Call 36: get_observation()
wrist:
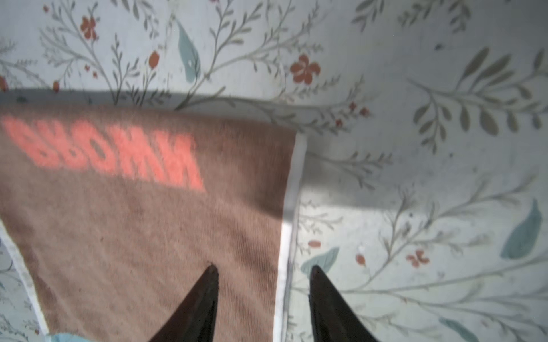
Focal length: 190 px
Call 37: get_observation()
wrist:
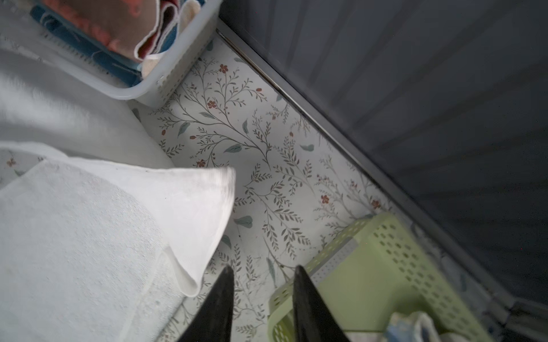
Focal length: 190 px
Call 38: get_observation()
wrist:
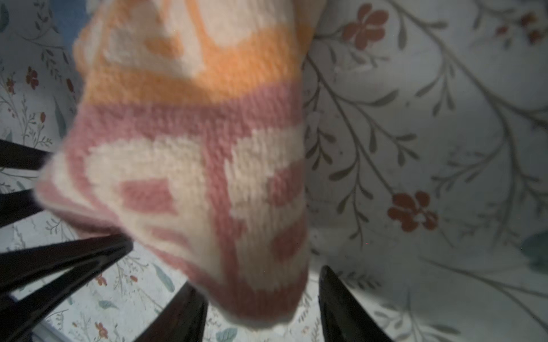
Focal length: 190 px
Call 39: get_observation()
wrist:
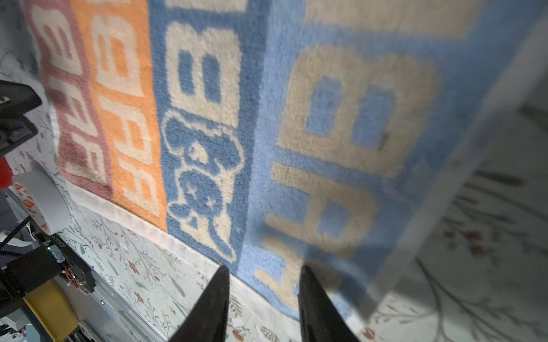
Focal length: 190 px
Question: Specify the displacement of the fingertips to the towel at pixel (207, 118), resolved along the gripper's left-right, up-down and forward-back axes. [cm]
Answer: left: 2.4, up: 6.7, forward: 2.5

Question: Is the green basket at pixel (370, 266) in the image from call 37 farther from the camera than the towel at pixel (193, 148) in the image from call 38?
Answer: Yes

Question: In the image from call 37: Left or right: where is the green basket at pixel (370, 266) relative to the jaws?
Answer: right

